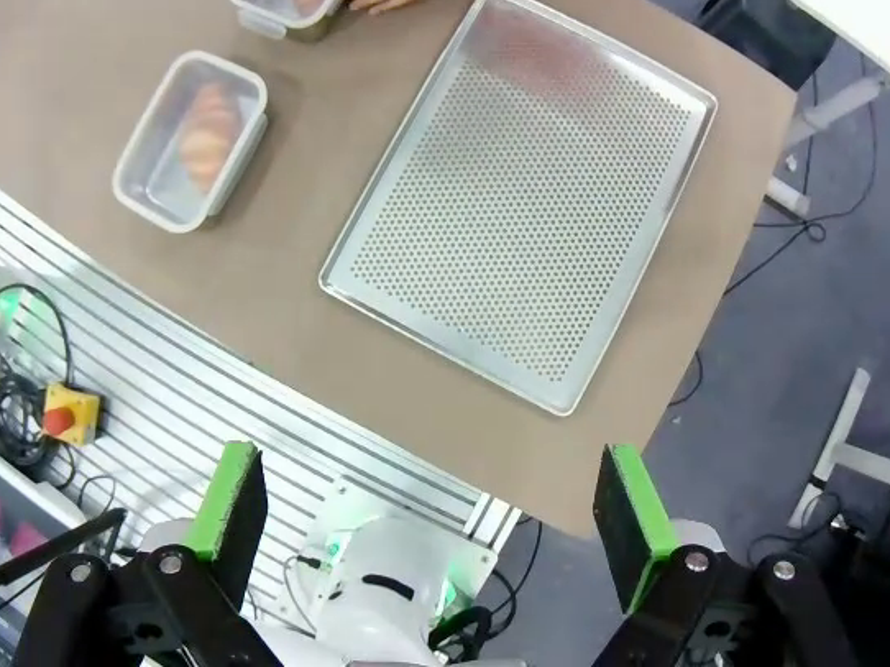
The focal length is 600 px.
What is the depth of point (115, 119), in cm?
66.5
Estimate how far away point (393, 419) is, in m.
0.629
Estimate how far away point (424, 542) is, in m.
0.719
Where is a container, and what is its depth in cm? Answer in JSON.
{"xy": [156, 186], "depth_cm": 65.0}
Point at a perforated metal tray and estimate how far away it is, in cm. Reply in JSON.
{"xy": [500, 239], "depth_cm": 63.2}
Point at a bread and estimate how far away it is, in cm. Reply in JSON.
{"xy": [211, 124], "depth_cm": 61.8}
